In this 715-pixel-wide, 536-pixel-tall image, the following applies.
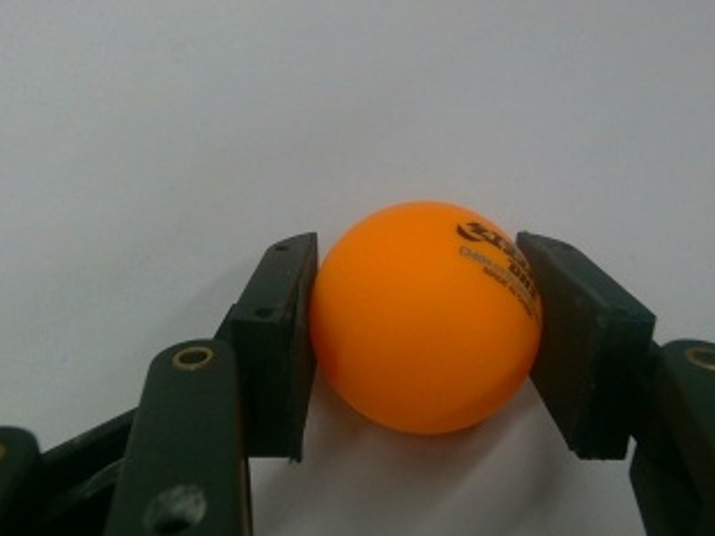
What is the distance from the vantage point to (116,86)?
148mm

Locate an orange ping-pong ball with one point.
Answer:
[424, 316]

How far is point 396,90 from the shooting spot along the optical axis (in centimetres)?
14.5

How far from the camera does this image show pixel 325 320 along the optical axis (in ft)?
0.242

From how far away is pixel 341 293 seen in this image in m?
0.071

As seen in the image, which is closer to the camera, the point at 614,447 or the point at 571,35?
the point at 614,447

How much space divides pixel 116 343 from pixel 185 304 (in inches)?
0.65

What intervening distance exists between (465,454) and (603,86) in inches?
4.50

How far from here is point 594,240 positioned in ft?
0.395

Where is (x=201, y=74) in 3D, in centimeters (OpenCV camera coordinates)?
(-4.7, -5.8, 14.9)

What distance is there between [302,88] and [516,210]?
0.232ft

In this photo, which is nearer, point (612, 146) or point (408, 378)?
point (408, 378)

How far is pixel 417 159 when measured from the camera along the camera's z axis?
13.3 centimetres

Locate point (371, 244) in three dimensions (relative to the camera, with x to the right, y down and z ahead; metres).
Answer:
(0.002, -0.003, 0.071)

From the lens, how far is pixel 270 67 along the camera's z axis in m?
0.150

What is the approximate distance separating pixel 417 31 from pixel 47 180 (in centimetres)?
11.6

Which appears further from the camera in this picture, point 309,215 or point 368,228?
point 309,215

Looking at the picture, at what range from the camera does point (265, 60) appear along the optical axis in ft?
0.498
